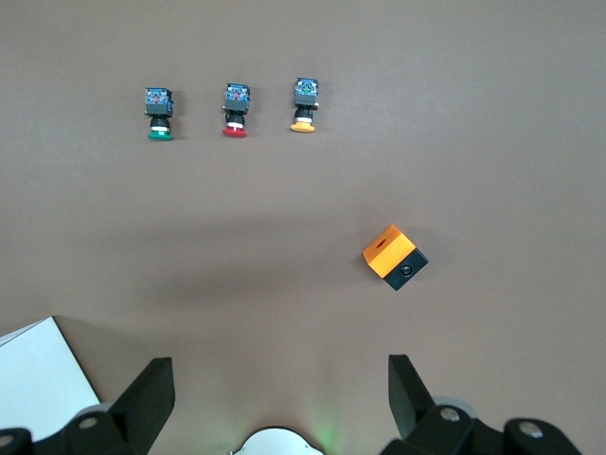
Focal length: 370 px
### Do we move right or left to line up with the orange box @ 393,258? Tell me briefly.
Should be right.

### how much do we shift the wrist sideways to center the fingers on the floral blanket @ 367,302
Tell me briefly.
I don't see any floral blanket in this image.

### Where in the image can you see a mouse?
I don't see any mouse in this image.

